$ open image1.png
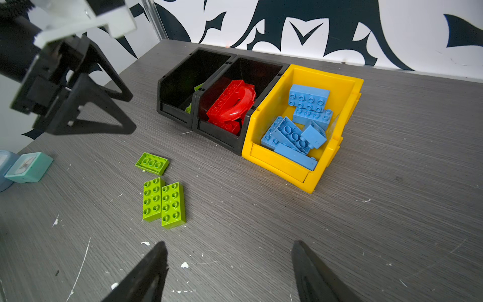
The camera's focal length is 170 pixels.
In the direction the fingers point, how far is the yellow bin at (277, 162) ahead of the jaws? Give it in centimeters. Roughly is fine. 16 cm.
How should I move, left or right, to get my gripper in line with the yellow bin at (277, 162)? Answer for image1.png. Right.
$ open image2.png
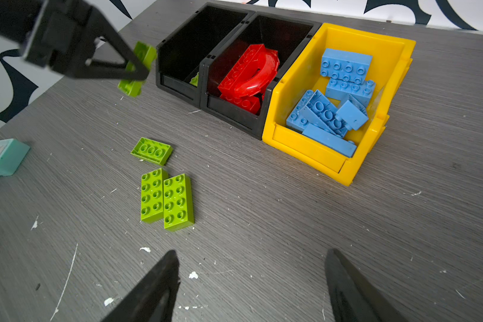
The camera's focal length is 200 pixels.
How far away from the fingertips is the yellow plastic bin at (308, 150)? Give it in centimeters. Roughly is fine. 17 cm.
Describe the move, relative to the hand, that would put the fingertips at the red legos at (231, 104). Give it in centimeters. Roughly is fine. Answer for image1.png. 0 cm right, 1 cm up, 28 cm forward.
